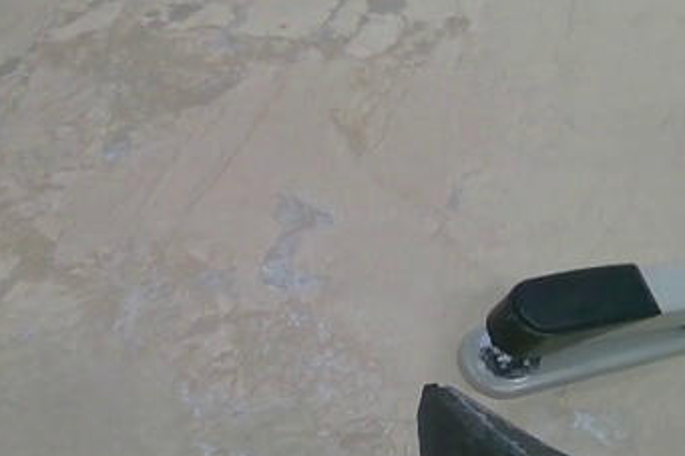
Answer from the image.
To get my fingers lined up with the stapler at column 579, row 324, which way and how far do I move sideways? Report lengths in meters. That's 0.148m right.
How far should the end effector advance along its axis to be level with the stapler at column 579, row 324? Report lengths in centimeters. About 11.3cm, forward only.
